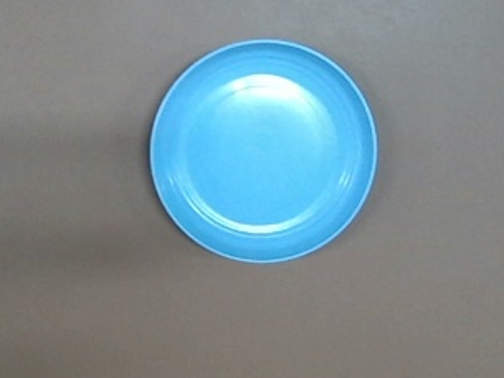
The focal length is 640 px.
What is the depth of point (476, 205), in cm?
58.9
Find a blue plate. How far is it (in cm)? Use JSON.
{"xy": [263, 134], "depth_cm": 57.1}
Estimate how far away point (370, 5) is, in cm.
55.5
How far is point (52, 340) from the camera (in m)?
0.62
